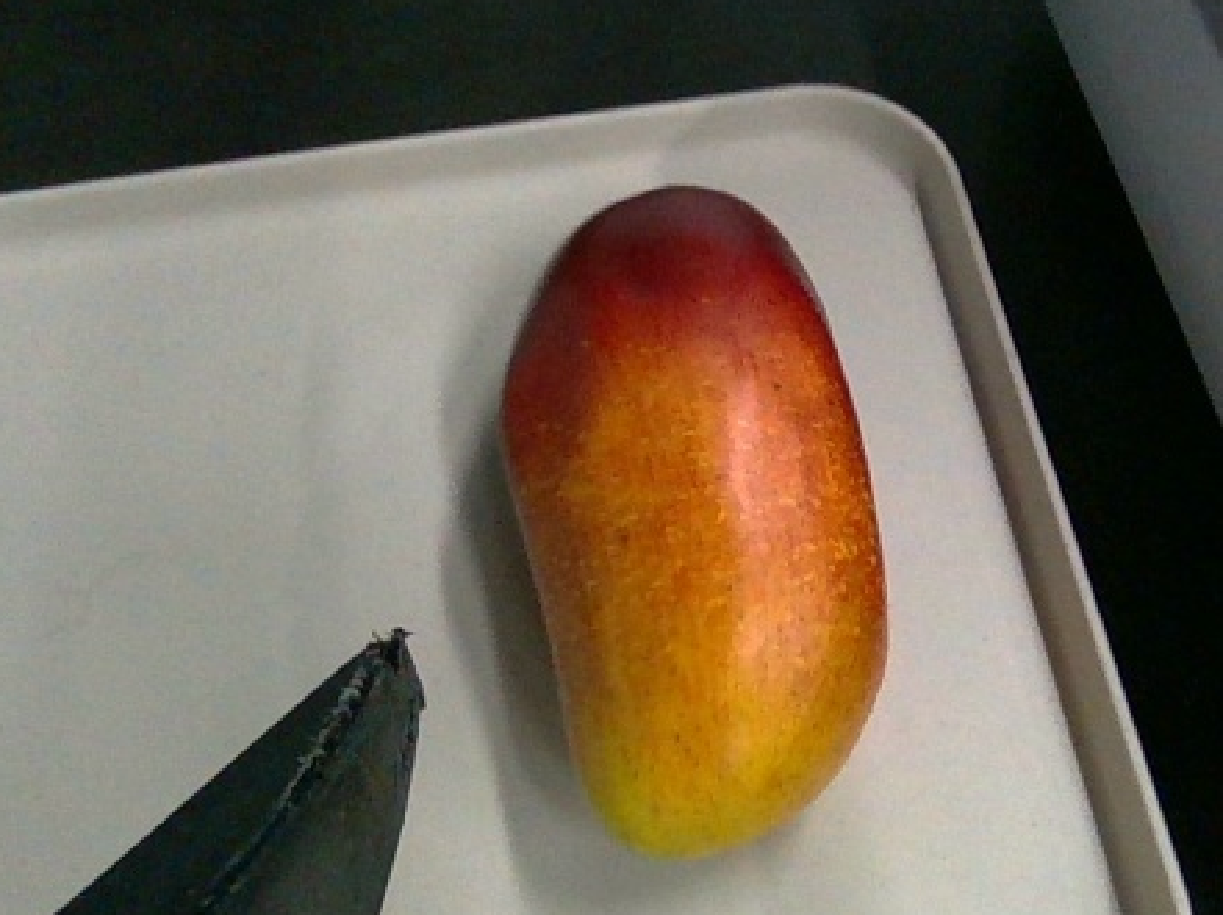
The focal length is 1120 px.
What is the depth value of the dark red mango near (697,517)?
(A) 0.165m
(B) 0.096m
A
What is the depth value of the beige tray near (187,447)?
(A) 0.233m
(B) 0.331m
A
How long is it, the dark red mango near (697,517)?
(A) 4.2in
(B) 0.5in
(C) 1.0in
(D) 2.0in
A
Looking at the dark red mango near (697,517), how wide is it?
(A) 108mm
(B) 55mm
B
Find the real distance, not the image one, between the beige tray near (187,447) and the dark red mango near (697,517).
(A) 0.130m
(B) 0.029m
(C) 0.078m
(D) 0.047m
A
